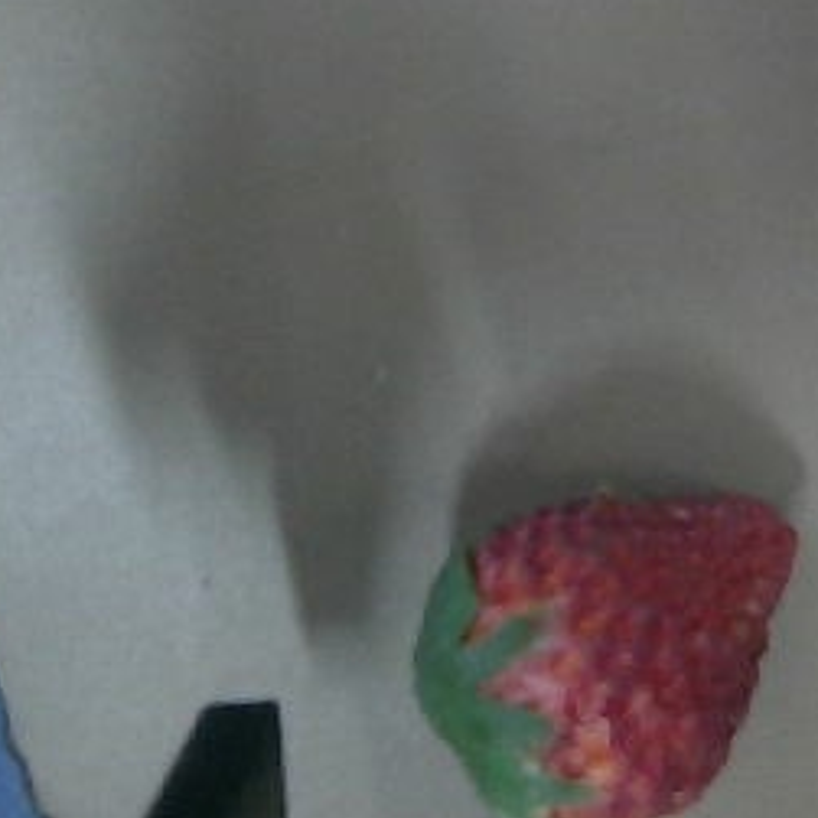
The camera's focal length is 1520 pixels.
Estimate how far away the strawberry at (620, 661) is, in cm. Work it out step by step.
True size ≈ 3.2 cm
Endpoints: (415, 661), (757, 661)
Size in the image = 757 - 415 = 342 px
Depth = focal length × true size / size in the image = 1520 × 3.2 / 342 = 14.2 cm
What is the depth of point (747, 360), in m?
0.155
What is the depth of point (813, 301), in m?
0.154
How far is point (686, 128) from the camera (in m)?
0.146
